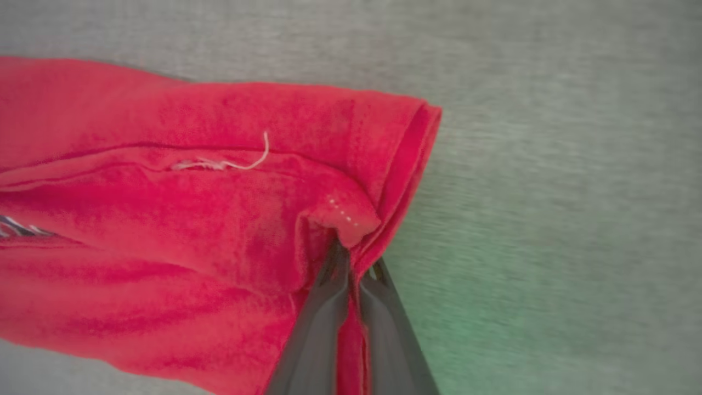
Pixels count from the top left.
Input: For this image, determine the depth of the point at (460, 58). [mm] Roughly is fine. Format: JSON
Output: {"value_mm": 99}
Input: Let me know the depth of the point at (131, 194). [mm] Roughly is fine. Format: JSON
Output: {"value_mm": 117}
Input: Where along the depth axis is the point at (418, 38), counting from the camera? [mm] Roughly is fine. Format: JSON
Output: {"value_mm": 100}
Input: Please estimate how far the point at (428, 137) lies from the point at (131, 194). [mm] Roughly is fine. Format: JSON
Output: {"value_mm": 127}
Input: Work out how far the point at (428, 137) is from the camera's viewpoint. [mm] Roughly is fine. Format: JSON
Output: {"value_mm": 93}
